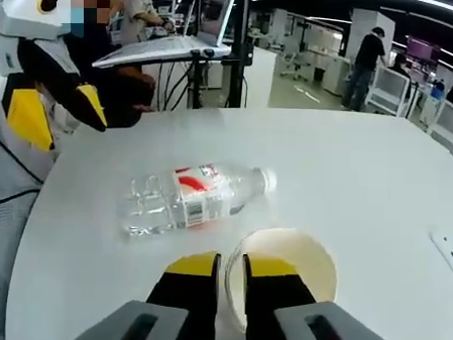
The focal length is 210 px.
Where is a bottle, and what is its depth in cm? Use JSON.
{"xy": [189, 197], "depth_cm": 19.2}
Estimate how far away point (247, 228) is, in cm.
22.8
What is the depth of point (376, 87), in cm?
198.4
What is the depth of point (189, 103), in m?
1.704
